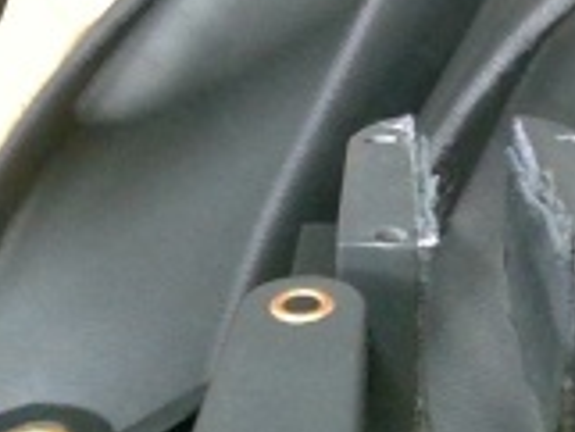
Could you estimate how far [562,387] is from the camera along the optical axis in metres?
0.079

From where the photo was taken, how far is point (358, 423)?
0.198 ft

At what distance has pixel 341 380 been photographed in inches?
2.54

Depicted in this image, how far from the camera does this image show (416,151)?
0.103 m

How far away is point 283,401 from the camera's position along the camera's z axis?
0.205 feet

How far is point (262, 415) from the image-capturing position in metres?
0.061

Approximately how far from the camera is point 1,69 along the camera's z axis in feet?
0.906

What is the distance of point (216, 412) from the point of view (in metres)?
0.062

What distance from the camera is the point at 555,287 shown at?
0.081m
